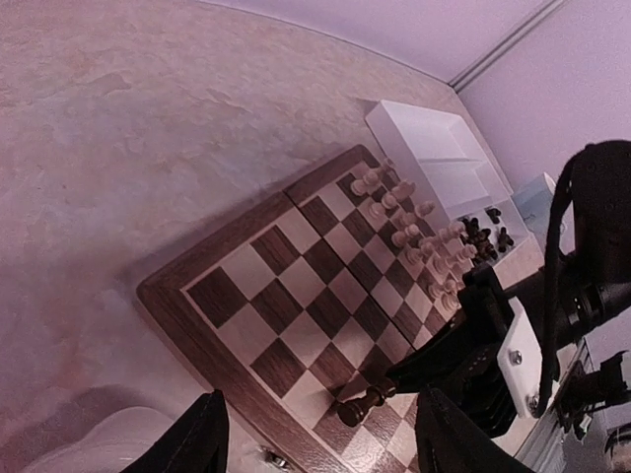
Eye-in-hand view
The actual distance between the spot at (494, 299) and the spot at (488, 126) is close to 0.773 m.
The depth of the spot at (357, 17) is 0.552 m.
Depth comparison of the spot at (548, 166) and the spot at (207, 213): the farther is the spot at (548, 166).
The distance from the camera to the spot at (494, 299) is 0.188 m.
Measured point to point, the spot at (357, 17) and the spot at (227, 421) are 0.657 m apart.
